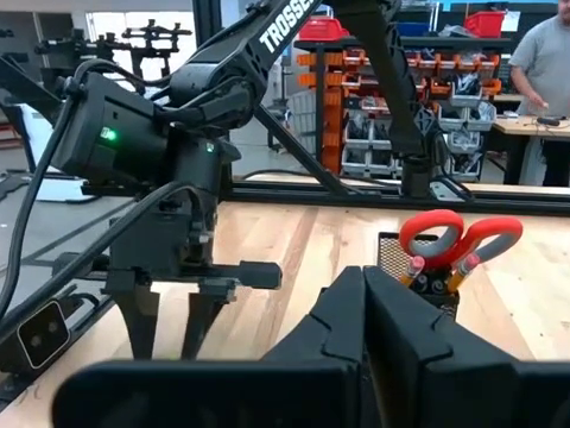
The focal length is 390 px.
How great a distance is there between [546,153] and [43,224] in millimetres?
3223

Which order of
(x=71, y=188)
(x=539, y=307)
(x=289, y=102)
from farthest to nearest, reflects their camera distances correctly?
(x=71, y=188)
(x=289, y=102)
(x=539, y=307)

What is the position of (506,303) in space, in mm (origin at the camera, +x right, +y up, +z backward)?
(241, -98, -395)

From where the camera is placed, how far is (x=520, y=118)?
6.782 ft

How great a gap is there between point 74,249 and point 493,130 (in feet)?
8.317

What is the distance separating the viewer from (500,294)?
0.412 meters

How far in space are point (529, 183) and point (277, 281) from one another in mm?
2449

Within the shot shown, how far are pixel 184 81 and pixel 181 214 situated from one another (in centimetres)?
12.5

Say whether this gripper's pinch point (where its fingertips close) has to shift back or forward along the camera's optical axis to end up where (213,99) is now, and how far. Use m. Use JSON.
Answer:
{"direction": "forward", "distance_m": 0.212}

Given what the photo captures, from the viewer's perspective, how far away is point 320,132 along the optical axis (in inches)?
99.22

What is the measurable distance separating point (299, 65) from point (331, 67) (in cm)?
25.0

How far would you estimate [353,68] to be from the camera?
214.0 cm

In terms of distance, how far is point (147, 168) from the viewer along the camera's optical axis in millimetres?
297

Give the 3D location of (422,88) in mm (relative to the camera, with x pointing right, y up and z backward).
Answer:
(740, 675, -2007)

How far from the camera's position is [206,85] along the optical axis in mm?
326

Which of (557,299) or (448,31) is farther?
(448,31)

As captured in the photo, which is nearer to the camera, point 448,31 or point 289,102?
point 448,31

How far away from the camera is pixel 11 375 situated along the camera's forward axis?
0.334m

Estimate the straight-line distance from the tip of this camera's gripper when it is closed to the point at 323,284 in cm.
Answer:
34.7

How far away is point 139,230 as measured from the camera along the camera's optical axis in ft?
0.942

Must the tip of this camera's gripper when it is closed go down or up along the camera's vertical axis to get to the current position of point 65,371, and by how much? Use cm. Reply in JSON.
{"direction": "down", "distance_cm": 11.3}

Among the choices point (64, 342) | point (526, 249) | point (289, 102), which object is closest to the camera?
point (64, 342)

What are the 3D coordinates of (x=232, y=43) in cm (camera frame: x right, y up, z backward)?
(-4.8, 15.7, -36.0)

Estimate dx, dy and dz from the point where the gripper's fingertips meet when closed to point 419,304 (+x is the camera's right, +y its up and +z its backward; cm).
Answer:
(0.6, 0.1, 3.3)

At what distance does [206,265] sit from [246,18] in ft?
0.800

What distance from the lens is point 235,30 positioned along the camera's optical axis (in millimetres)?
378
